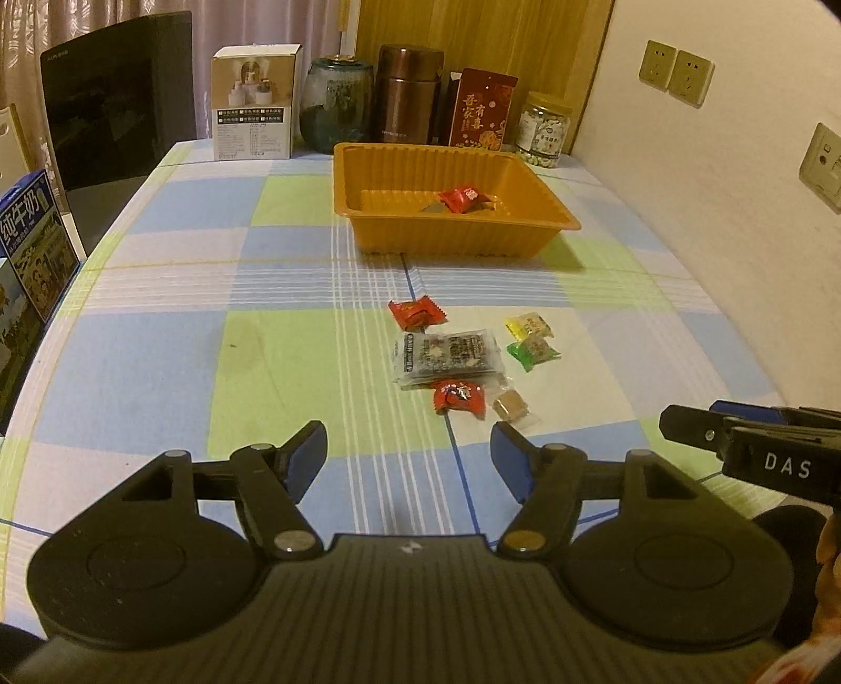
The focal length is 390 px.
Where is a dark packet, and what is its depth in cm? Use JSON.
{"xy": [447, 358], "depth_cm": 30.1}
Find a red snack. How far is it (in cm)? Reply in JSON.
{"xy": [461, 199], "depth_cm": 49.9}
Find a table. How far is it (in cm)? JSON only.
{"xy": [158, 327], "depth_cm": 30.3}
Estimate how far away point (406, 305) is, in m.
0.34
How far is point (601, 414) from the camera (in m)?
0.30
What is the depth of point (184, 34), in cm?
62.7
